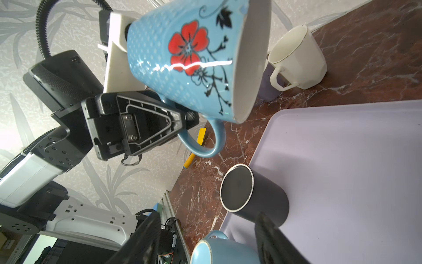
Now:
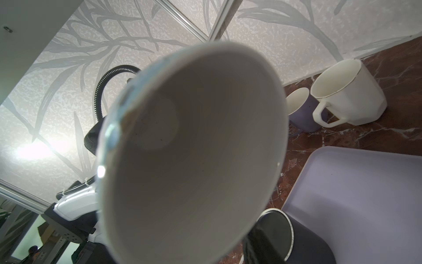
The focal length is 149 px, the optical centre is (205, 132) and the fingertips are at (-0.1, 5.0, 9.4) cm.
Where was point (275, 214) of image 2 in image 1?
[240, 168]
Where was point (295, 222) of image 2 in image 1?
[256, 172]
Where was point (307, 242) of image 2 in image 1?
[265, 186]
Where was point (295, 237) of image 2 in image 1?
[255, 183]
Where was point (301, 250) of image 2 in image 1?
[260, 193]
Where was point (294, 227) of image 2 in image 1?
[255, 176]
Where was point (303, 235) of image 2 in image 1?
[262, 182]
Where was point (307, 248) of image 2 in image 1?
[265, 193]
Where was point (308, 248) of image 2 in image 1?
[266, 191]
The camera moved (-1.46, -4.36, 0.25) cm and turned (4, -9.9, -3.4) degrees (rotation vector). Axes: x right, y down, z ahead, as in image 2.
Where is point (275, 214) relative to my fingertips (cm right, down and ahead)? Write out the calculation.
Match in image 1: (240, 168)
Lens distortion: small, but non-square pixels can throw off triangulation
Estimated depth ≈ 25.1 cm
Right of the camera ≈ 11.9 cm
Down from the camera ≈ 12.9 cm
From the fingertips = (right, down, depth) - fingertips = (11.9, 12.9, 25.1) - (-0.1, 5.0, 9.4) = (12.0, 7.9, 15.7) cm
Between the fingers? no
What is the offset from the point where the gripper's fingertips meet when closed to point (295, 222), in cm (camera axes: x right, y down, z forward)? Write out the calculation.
Match in image 1: (256, 172)
Lens distortion: small, but non-square pixels can throw off triangulation
Estimated depth ≈ 23.1 cm
Right of the camera ≈ 14.0 cm
Down from the camera ≈ 13.0 cm
From the fingertips = (right, down, depth) - fingertips = (14.0, 13.0, 23.1) - (-0.1, 5.0, 9.4) = (14.1, 8.0, 13.7) cm
Between the fingers? no
